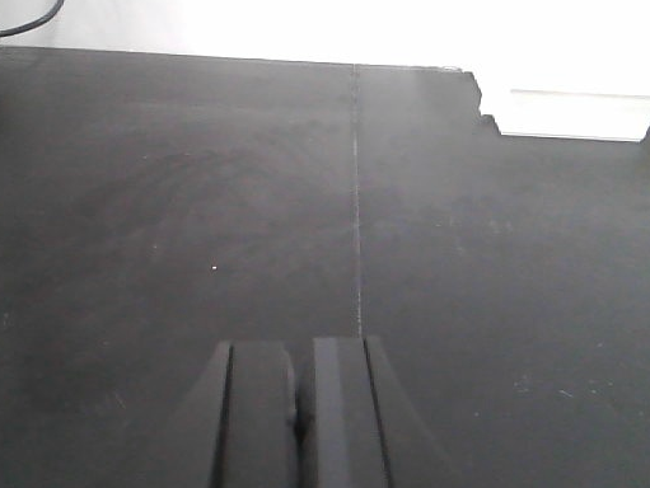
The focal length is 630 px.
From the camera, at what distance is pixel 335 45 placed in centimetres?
77.4

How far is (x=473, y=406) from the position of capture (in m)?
0.319

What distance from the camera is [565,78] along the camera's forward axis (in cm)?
55.6

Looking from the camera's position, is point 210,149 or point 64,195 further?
point 210,149

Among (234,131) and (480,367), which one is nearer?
(480,367)

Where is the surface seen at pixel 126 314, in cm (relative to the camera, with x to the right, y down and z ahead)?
(-11.5, 4.1, 36.0)

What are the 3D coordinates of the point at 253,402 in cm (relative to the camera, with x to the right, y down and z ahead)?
(-1.1, 2.4, 9.3)

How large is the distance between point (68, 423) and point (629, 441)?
0.870 ft

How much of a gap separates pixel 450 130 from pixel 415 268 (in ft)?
0.783

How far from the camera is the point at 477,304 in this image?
15.19 inches

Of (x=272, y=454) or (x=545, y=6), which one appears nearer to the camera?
(x=272, y=454)

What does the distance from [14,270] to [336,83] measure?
1.406 ft

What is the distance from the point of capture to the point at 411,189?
502mm

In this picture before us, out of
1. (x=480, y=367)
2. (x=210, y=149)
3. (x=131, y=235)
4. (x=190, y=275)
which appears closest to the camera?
(x=480, y=367)

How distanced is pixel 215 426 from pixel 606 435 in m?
0.276

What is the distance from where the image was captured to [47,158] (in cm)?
51.7

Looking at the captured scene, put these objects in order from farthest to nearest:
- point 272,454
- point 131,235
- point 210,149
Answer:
1. point 210,149
2. point 131,235
3. point 272,454

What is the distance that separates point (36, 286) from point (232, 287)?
4.68 inches

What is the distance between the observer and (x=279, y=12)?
2.476 feet

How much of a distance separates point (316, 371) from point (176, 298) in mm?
289

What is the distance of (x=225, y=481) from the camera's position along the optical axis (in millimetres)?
80

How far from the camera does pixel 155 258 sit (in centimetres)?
40.7

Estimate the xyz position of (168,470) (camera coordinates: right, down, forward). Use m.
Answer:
(-0.019, 0.028, 0.077)
